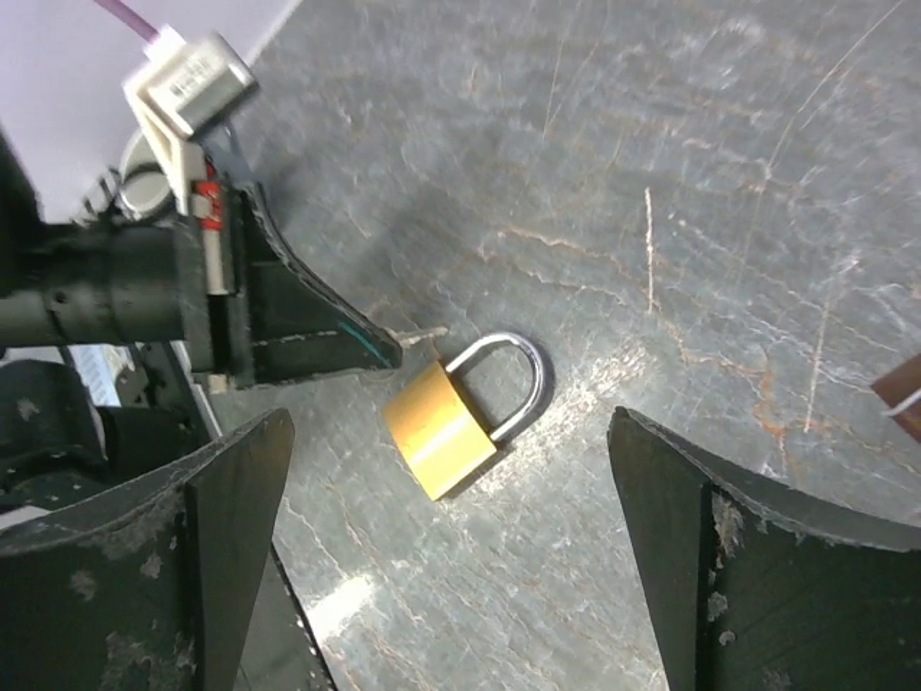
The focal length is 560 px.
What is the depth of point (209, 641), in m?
0.100
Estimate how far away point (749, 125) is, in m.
0.282
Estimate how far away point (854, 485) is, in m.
0.240
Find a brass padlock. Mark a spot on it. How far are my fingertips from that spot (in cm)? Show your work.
Where the fingertips would meet: at (450, 425), depth ≈ 14.9 cm
Brass padlock: at (442, 445), depth ≈ 31.9 cm
Ahead = object depth − fingertip depth = 31.9 − 14.9 = 17.0 cm
Right of the fingertips ≈ -0.7 cm
Down from the fingertips ≈ 3.5 cm
Total distance = √(ahead² + right² + down²) = √(17.0² + (-0.7)² + 3.5²) = 17.4 cm
